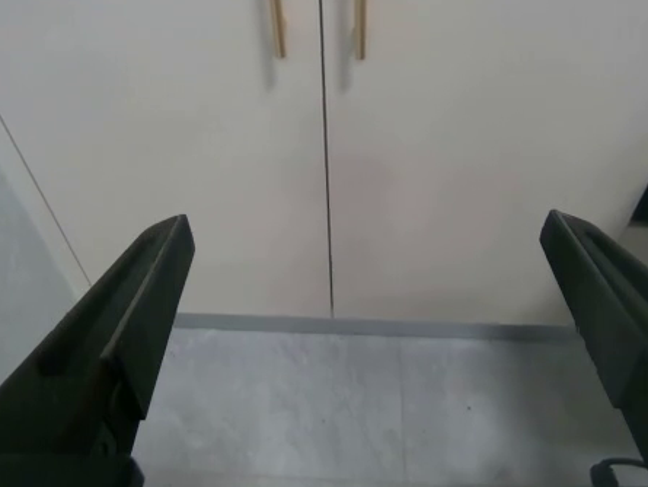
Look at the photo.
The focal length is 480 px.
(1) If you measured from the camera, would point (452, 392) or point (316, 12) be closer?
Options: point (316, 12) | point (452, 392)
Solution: point (316, 12)
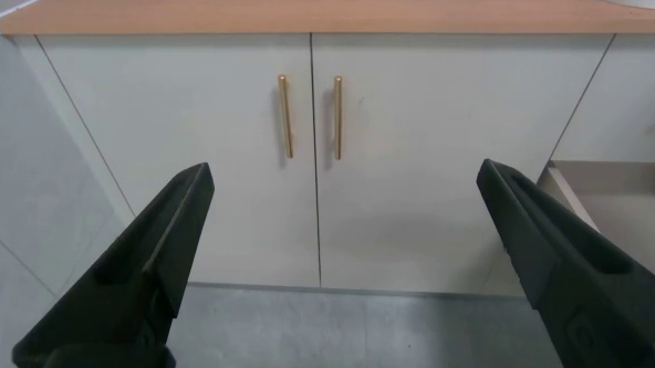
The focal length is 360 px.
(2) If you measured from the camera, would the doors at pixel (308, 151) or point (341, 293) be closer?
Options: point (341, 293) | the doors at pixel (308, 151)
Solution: the doors at pixel (308, 151)
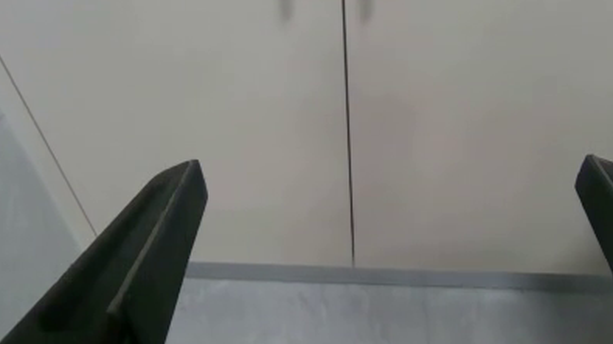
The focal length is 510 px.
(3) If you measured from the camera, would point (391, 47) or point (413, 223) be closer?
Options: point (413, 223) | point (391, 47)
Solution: point (391, 47)
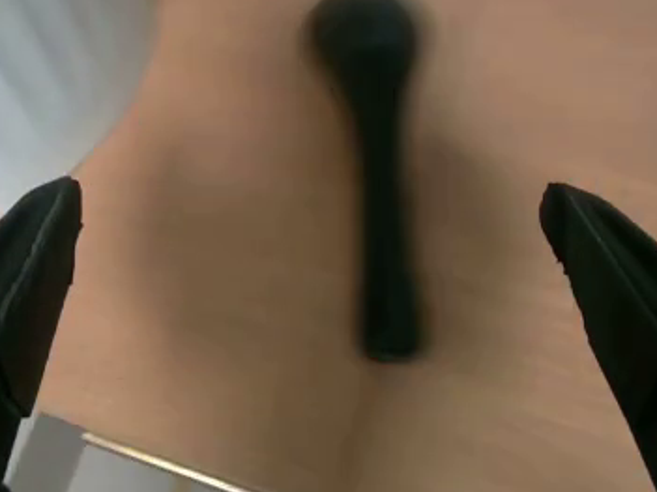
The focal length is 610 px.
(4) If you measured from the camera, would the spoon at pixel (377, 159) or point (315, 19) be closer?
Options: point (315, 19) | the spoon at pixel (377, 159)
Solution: the spoon at pixel (377, 159)
